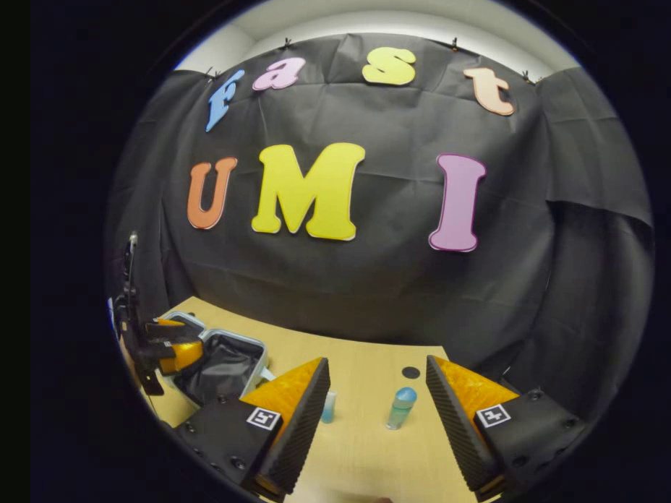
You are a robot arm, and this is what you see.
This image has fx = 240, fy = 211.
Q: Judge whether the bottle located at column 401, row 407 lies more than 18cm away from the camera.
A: Yep
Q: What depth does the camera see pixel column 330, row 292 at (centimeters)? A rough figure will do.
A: I'd estimate 72cm.
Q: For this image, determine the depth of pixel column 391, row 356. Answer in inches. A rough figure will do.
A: Pixel column 391, row 356 sits about 25in away.
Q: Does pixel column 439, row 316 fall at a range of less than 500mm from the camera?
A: Nope
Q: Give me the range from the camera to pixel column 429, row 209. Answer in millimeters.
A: Approximately 602mm.
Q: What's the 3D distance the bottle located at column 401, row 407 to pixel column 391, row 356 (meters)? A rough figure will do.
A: roughly 0.34m
